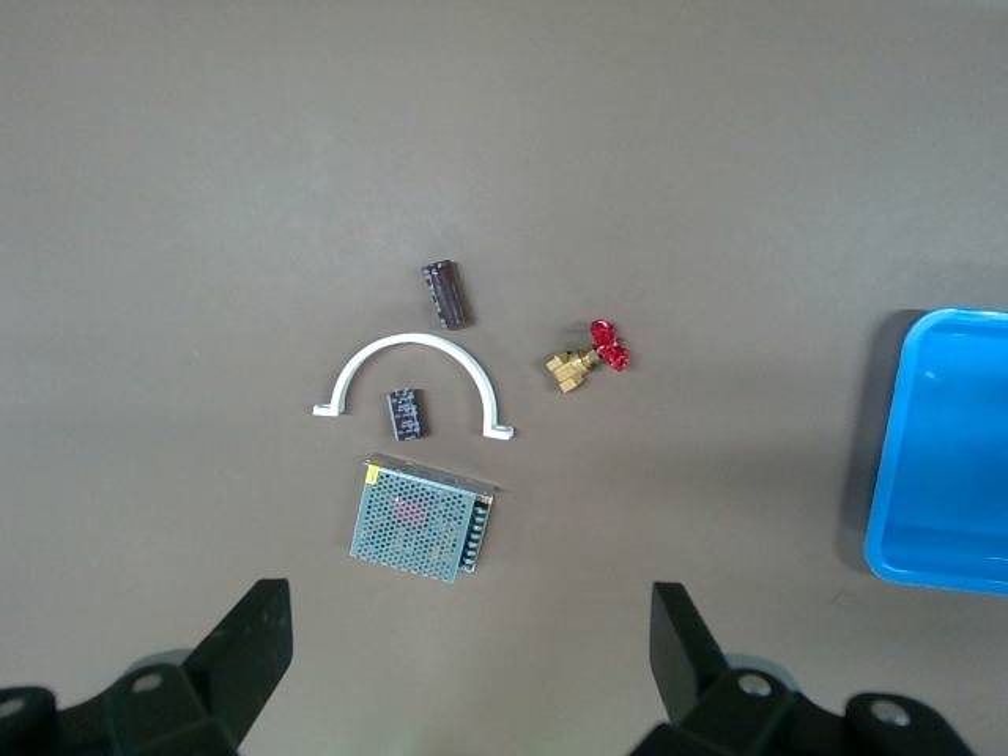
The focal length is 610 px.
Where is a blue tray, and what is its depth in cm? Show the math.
Position in the image: (939, 507)
Edge pixels: (936, 311), (936, 586)
Apparent span = 586 − 311 = 275 px
True span ≈ 26.2 cm
Distance = focal length × true span / apparent span = 610 × 26.2 / 275 = 58.1 cm
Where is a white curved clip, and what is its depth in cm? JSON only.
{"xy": [326, 410], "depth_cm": 60.3}
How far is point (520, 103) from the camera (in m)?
0.568
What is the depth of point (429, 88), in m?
0.572
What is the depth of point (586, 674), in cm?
65.2
